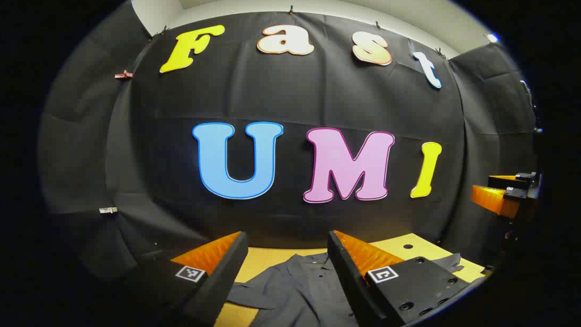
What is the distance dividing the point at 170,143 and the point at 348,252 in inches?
27.77

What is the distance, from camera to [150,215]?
55.0 cm

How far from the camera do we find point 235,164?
0.585 meters

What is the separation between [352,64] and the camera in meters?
0.560

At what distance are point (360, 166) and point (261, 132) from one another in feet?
1.276

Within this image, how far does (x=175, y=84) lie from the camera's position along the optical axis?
514mm

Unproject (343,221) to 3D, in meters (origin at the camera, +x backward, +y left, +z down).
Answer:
(-0.652, -0.223, 0.280)

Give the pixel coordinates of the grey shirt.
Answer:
(300,297)

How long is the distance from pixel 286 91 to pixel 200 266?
2.028ft

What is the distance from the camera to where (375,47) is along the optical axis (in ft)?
1.743

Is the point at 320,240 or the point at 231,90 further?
the point at 320,240

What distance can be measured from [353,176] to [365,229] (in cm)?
30.8

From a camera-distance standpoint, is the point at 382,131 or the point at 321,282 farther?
the point at 382,131

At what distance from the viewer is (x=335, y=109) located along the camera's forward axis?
1.901ft

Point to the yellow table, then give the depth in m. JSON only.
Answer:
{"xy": [263, 263], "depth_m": 0.593}

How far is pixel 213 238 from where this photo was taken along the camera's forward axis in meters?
0.680

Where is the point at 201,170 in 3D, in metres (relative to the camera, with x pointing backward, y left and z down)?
(-0.573, 0.332, 0.032)

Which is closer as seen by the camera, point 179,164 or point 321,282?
point 321,282

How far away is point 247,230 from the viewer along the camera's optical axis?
664 millimetres
